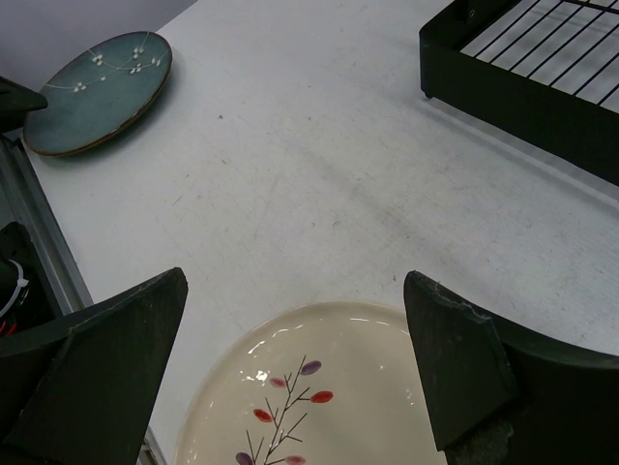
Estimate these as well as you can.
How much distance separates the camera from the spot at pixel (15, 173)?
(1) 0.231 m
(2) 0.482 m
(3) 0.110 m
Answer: (2)
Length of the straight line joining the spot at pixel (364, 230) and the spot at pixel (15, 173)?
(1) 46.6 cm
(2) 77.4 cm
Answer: (1)
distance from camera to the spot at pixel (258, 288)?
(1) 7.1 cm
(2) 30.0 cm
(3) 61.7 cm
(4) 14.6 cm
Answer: (2)
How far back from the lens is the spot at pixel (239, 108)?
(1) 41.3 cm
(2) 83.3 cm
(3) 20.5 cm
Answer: (1)
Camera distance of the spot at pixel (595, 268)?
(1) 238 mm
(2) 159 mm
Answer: (1)
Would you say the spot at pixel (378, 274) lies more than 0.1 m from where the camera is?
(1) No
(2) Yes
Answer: (2)
